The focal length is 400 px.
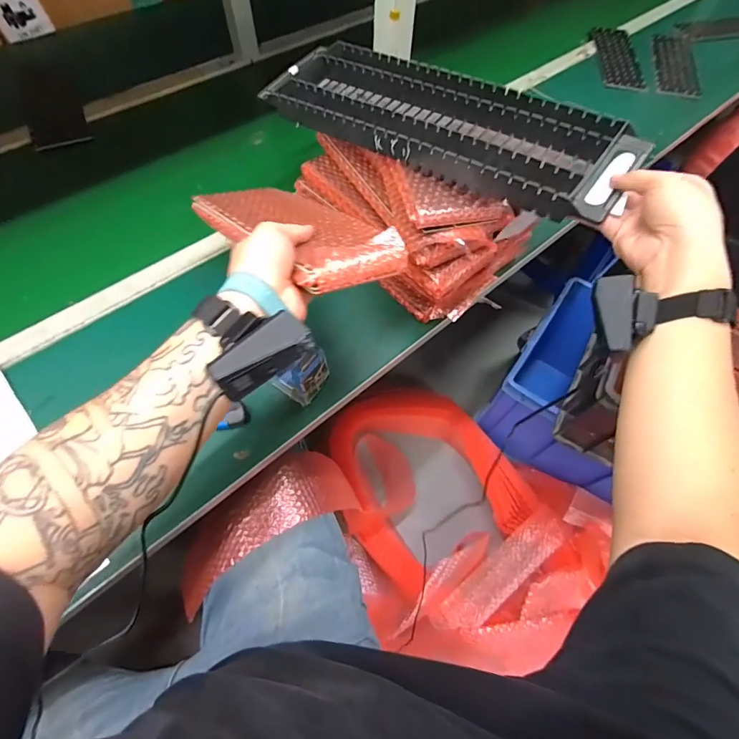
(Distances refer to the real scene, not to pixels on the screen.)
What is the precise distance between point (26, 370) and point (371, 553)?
810 mm

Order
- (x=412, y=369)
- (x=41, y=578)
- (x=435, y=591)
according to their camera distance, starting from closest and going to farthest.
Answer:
(x=41, y=578) < (x=435, y=591) < (x=412, y=369)

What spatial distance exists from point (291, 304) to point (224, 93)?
117.0 centimetres

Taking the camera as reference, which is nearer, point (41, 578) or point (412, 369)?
point (41, 578)

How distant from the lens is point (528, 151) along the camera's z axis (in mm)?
465

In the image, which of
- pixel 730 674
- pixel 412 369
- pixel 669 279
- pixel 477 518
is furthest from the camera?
pixel 412 369

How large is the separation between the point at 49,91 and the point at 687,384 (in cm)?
124.6

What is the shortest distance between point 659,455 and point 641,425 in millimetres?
27

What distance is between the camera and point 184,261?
59.9 centimetres

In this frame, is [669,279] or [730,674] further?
[669,279]

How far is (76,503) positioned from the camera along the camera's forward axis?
0.821 ft

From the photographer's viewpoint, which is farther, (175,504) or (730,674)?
(175,504)

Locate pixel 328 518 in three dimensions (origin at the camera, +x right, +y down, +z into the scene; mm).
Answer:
(-59, 212, 577)

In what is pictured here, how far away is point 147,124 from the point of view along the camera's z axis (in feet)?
3.505

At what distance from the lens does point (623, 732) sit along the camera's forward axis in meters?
0.209

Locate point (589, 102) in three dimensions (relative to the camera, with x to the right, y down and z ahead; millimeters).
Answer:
(465, -565, 854)

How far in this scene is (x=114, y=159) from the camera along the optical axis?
1023 mm

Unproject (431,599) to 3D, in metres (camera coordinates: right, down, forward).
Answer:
(0.145, 0.538, 0.944)

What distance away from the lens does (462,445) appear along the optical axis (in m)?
1.201

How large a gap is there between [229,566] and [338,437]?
2.000 feet

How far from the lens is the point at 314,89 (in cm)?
52.4

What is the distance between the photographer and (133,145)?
1063mm

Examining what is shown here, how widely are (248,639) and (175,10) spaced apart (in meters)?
1.281
